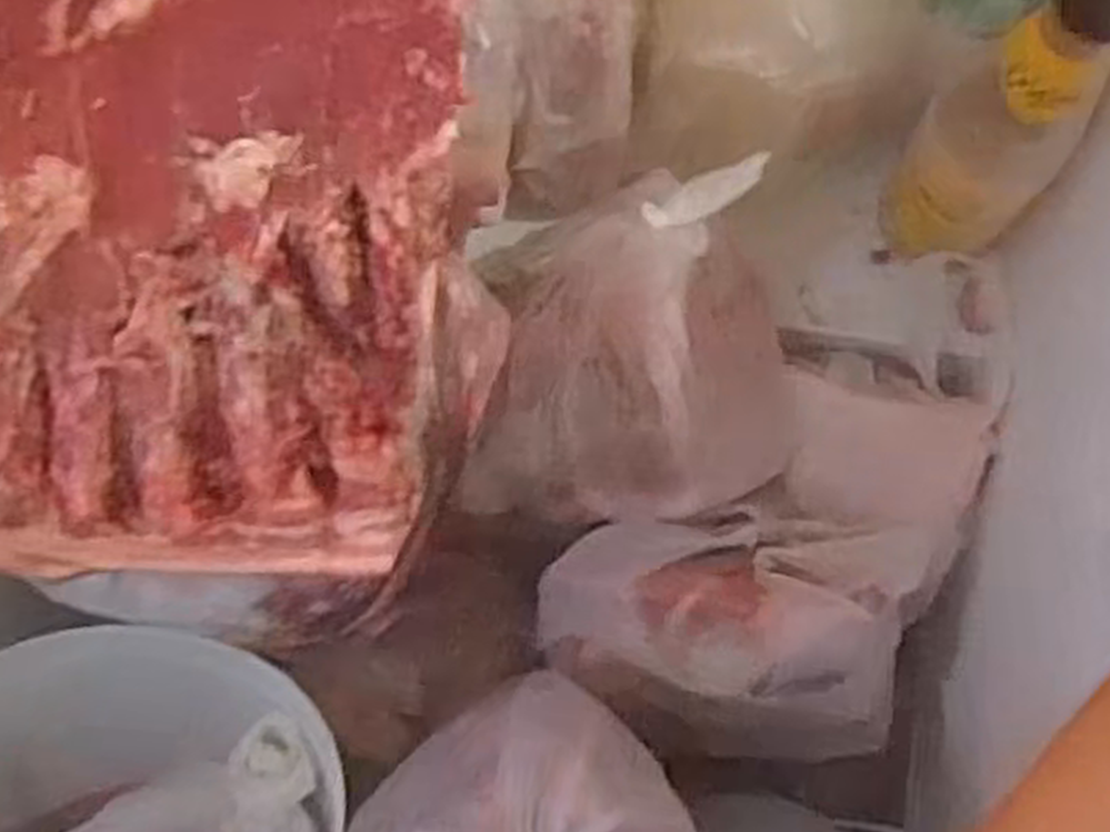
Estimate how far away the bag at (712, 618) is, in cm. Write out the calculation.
Opposite edges: (540, 578), (920, 613)
Real size ~ 21.6 cm
Size in the image = sqrt((920 - 540)**2 + (613 - 578)**2) = 382 px
Focal length ~ 1170 px
Depth = focal length * real size / size in the image = 1170 * 21.6 / 382 = 66.2 cm
